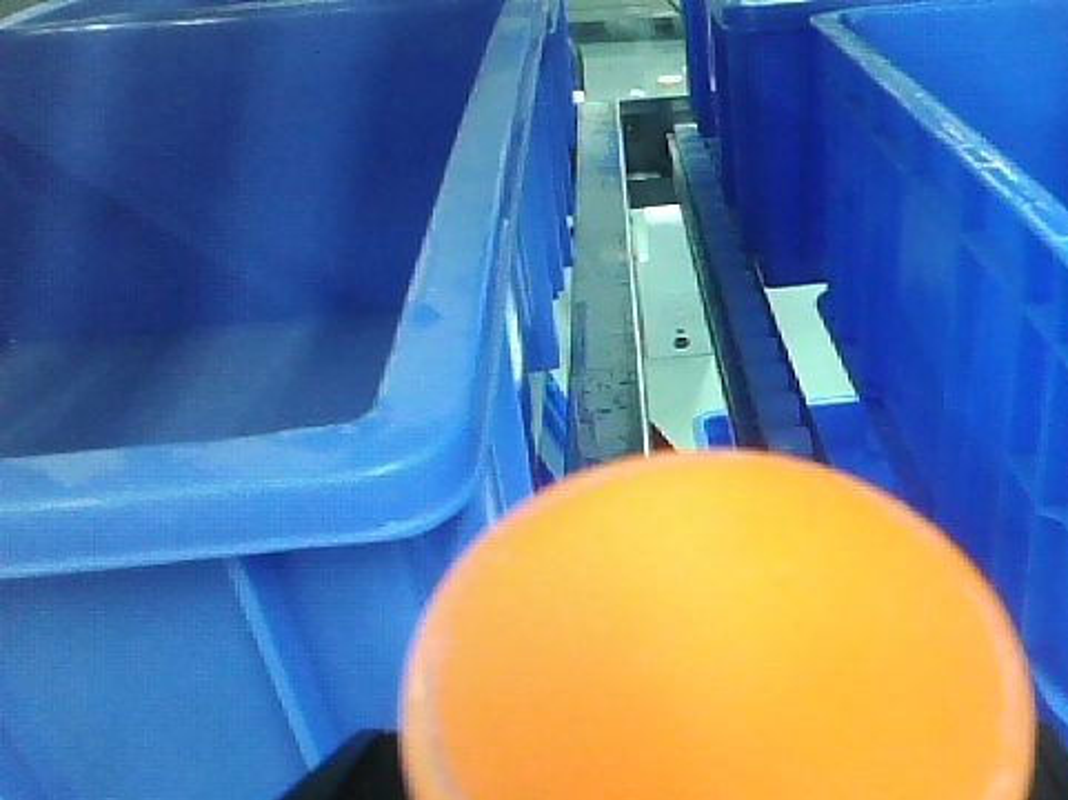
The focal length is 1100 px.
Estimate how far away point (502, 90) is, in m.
0.41
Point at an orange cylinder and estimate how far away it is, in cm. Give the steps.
Position in the image: (716, 670)
Edge pixels: (402, 758), (1033, 758)
Size in the image = 1033 - 402 = 631 px
Real size ~ 4.5 cm
Depth = focal length * real size / size in the image = 1100 * 4.5 / 631 = 7.8 cm
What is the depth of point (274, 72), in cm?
58.8
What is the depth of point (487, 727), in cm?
7.8
